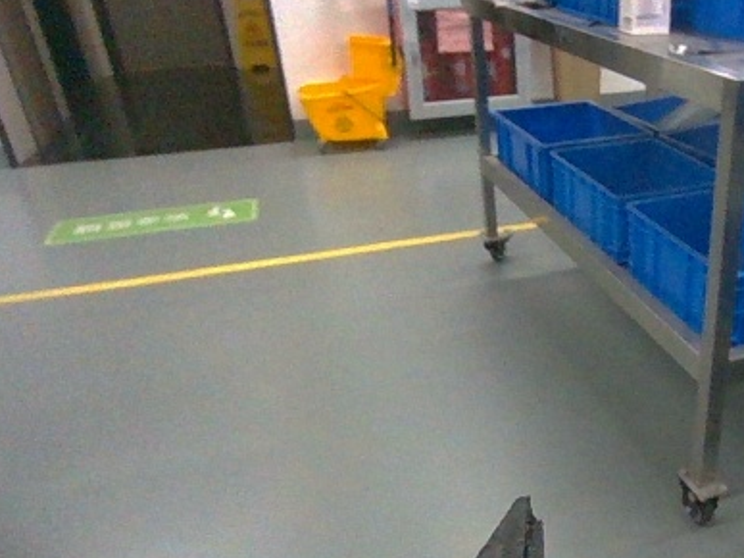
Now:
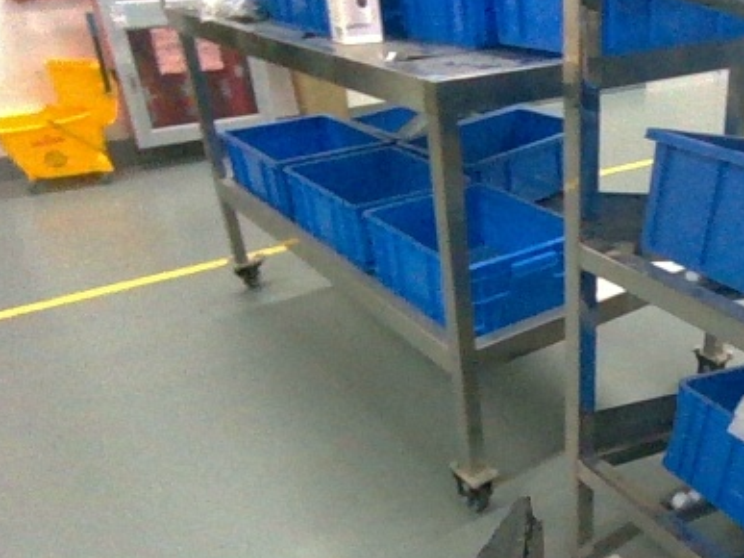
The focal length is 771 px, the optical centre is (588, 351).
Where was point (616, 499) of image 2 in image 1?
out of view
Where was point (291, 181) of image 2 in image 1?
[555, 165]
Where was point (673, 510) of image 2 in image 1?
out of view
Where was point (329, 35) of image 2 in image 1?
[616, 24]
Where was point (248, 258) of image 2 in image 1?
[498, 232]
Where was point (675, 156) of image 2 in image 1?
out of view
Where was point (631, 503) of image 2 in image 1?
out of view
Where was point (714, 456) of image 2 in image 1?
out of view
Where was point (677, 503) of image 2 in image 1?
out of view
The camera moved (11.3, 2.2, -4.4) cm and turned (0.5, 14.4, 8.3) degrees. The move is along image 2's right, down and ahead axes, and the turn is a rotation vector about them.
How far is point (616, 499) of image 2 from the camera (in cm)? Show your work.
In image 1: out of view, so can't triangulate
Depth by eye ≈ 130.4 cm
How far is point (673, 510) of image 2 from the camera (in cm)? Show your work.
In image 1: out of view, so can't triangulate
Depth by eye ≈ 128.0 cm
